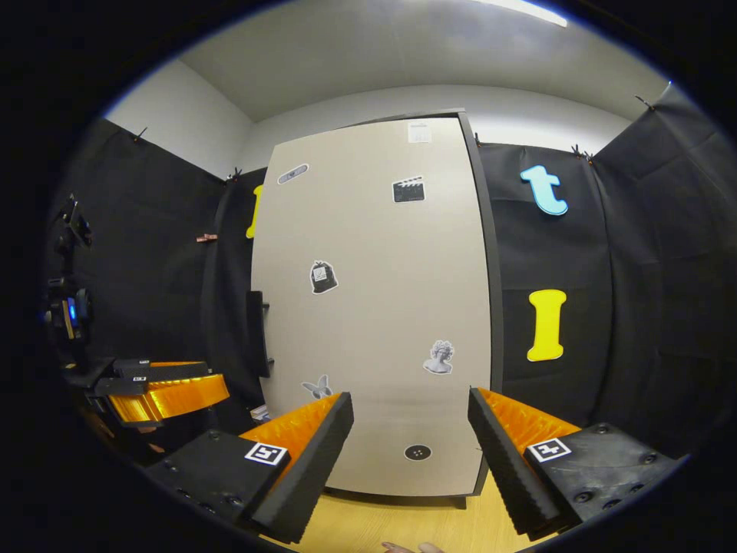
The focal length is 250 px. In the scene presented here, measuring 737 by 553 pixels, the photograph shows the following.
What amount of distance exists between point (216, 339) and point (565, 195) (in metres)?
1.58

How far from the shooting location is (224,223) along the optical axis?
948 mm

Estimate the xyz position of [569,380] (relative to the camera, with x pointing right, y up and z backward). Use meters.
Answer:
(0.713, -0.436, -0.593)

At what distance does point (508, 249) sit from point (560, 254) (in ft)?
0.70

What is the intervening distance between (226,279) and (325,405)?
0.94 metres

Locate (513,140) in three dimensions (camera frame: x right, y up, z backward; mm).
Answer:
(662, 757, -857)

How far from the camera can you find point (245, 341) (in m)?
0.81

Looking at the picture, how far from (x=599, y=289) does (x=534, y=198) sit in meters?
0.49

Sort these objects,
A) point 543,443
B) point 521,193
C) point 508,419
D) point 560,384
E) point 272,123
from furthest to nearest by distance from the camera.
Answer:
1. point 272,123
2. point 521,193
3. point 560,384
4. point 508,419
5. point 543,443

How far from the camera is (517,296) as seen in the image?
730mm

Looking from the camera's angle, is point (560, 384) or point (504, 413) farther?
point (560, 384)

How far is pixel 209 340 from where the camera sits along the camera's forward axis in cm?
83.1

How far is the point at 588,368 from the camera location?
0.57m

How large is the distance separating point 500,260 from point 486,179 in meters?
0.37

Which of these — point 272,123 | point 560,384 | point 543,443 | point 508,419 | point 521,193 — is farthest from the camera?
point 272,123

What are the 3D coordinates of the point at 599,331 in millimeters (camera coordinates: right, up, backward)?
(843, -230, -583)

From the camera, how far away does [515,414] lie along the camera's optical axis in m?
0.09

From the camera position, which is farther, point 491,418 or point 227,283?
point 227,283

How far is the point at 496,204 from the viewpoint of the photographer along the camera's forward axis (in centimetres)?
78.7

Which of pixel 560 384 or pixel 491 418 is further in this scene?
pixel 560 384

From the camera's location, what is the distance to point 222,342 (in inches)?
32.52

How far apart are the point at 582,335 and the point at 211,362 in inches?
56.69

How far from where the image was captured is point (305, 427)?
98 mm
